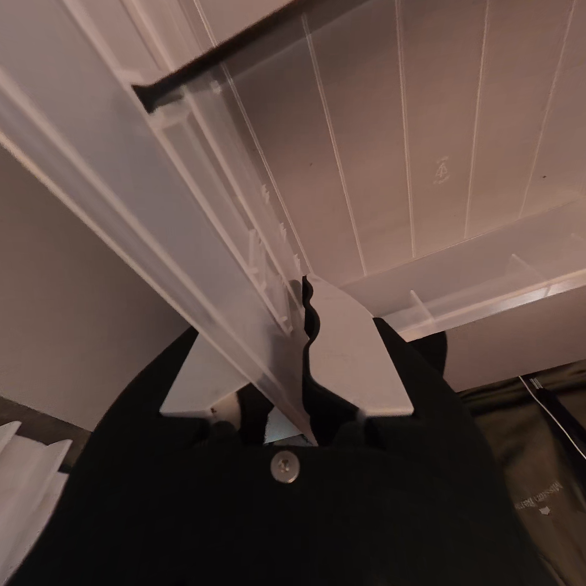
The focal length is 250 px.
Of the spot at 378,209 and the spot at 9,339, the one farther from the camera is the spot at 9,339.
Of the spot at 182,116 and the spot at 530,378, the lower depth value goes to the spot at 182,116.
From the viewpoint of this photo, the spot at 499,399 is 372 mm away.
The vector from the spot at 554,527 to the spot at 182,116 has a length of 504 mm.
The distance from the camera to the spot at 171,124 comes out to 64 mm.
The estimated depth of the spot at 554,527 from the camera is 284 mm.
